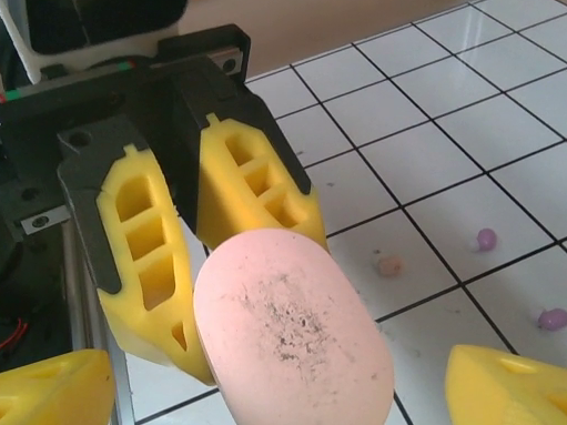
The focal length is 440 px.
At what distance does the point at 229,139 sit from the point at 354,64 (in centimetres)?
53.2

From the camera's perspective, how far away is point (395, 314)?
1.246 ft

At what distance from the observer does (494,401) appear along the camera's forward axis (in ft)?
0.248

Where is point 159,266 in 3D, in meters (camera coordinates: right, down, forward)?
(-0.033, 0.014, 0.116)

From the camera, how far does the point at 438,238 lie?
0.422 metres

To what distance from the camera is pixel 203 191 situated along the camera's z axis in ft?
0.486

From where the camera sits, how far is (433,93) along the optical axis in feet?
1.830

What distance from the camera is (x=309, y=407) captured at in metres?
0.094

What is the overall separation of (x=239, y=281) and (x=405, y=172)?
0.402m

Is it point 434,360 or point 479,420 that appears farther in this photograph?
point 434,360

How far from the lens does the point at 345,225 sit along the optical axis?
17.51 inches

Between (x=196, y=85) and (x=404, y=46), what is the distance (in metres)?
0.569

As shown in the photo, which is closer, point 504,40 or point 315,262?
point 315,262

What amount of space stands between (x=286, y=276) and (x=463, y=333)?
30.2 centimetres

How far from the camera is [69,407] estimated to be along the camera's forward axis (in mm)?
75

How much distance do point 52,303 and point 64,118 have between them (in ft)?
1.164

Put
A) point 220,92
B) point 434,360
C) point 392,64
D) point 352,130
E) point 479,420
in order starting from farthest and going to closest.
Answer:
point 392,64, point 352,130, point 434,360, point 220,92, point 479,420

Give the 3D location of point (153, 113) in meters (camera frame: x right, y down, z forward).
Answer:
(-0.043, -0.033, 0.144)

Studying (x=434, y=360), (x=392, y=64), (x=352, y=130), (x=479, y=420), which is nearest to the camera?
(x=479, y=420)

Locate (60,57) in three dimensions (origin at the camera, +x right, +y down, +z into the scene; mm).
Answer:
(-67, -46, 127)

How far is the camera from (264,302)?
0.105m

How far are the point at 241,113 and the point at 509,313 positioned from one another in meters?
0.323

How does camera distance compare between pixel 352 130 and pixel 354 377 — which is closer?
pixel 354 377
